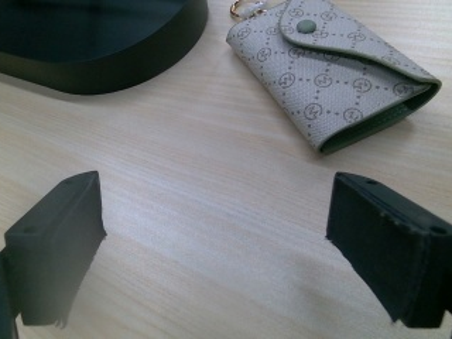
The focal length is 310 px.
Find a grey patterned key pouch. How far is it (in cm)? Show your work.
Position in the image: (345, 84)
Edges: (280, 105), (370, 31)
Size in pixels = sqrt((370 - 280)^2 + (105 - 31)^2) = 117 px
Real size: about 6.0 cm
Depth = focal length * real size / size in pixels = 310 * 6.0 / 117 = 15.9 cm
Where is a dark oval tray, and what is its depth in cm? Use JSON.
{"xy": [81, 45], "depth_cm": 24.8}
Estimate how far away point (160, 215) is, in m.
0.158
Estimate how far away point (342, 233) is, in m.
0.091
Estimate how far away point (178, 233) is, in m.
0.151
